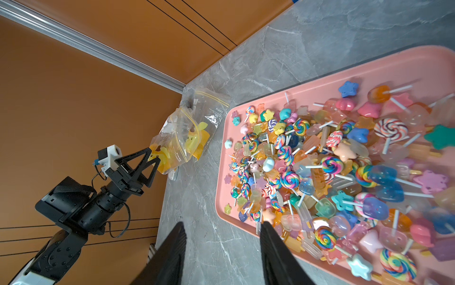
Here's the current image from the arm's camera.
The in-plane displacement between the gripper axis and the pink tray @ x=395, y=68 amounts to 225 millimetres right and 71 millimetres up.
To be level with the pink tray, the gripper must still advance 164 millimetres.
